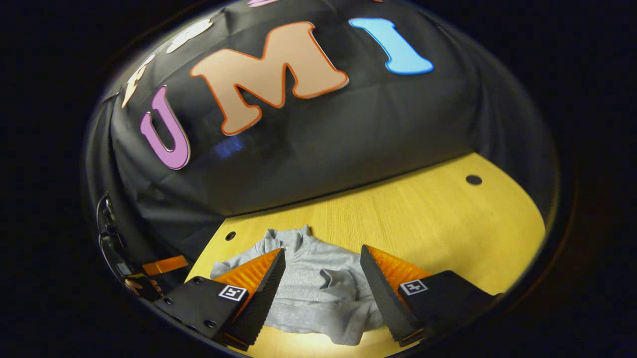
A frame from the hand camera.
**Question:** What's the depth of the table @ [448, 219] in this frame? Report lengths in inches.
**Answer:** 10.1

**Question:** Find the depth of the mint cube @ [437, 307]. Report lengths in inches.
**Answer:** Not visible.

